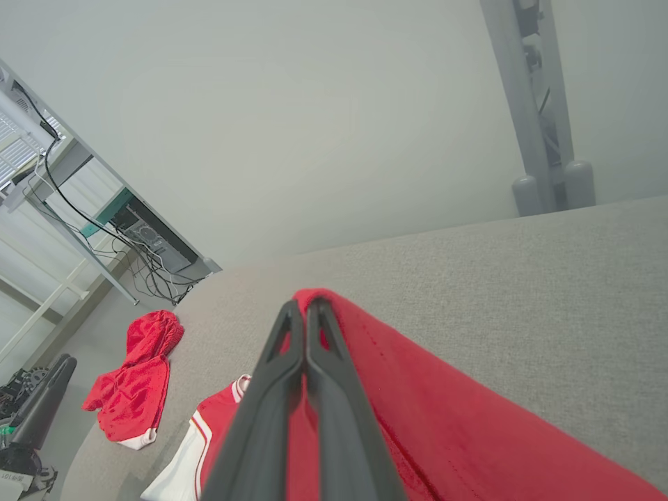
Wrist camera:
Prompt: depth of pixel (544, 174)
[inches] Leave out the unit.
Response: 24.2

Prompt: How far is pixel (290, 179) from me, looking through this camera in inches? Leave out the unit.
Response: 31.1

Prompt: Please report the distance between the lens and pixel (369, 255). [inches] Leave out the unit.
Response: 18.7

Prompt: I need the actual distance from pixel (156, 361) to pixel (595, 38), not the on-screen one. [inches] Leave out the unit.
Response: 29.9

